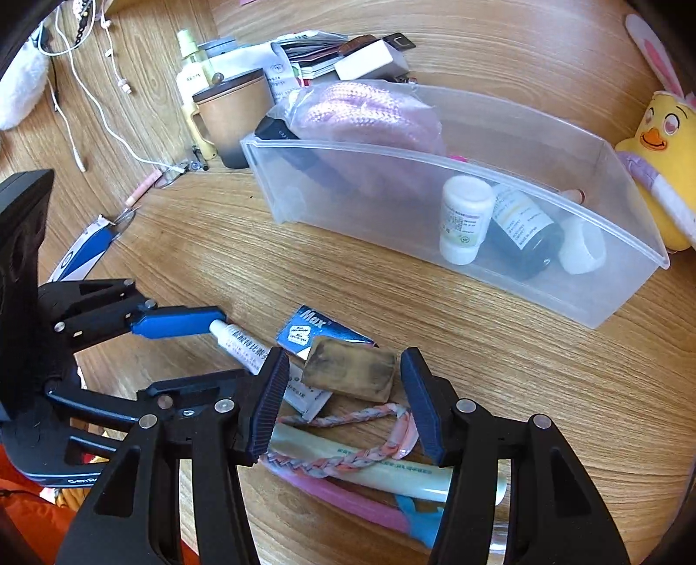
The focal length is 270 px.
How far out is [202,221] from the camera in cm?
24.1

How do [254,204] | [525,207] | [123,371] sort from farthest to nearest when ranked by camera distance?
[254,204], [123,371], [525,207]

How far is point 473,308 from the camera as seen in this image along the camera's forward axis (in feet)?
0.46

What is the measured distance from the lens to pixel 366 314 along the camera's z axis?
0.494 feet

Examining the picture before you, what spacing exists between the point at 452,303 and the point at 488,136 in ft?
0.58

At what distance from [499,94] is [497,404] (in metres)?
0.35

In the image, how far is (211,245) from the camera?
0.21m

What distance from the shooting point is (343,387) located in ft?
0.36

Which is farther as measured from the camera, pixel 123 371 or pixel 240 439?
pixel 123 371

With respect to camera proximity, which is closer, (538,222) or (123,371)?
(538,222)

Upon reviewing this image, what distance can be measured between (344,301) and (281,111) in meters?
0.12

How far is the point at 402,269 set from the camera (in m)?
0.17

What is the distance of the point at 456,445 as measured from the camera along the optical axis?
0.06m

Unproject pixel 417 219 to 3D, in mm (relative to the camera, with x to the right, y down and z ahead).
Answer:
(40, -37, 138)

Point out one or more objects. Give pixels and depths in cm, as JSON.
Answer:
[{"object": "staple box", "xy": [304, 330], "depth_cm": 14.2}, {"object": "cream pen", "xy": [369, 470], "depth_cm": 8.9}, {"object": "eraser", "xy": [350, 370], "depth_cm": 11.4}]

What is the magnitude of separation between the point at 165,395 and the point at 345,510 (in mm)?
95

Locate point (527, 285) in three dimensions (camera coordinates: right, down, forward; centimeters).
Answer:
(10.6, -0.2, 12.8)

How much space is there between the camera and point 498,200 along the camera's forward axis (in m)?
0.10
